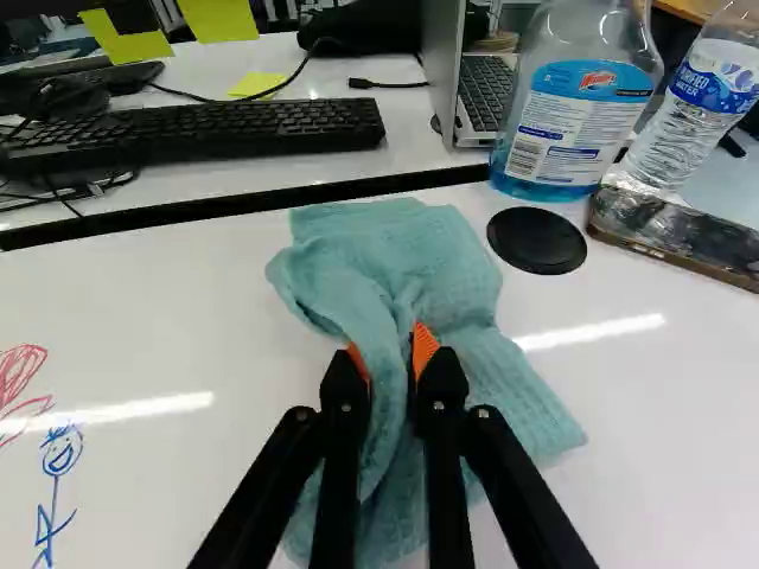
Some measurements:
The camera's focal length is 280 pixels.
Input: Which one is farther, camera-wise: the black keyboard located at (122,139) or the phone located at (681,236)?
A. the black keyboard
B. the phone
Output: A.
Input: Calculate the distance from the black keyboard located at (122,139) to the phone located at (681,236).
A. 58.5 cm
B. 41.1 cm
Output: A.
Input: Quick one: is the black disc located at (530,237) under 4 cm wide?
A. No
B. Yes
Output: A.
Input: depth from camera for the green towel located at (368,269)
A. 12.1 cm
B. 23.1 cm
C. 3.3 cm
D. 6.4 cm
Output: B.
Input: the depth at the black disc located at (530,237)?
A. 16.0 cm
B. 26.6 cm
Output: B.
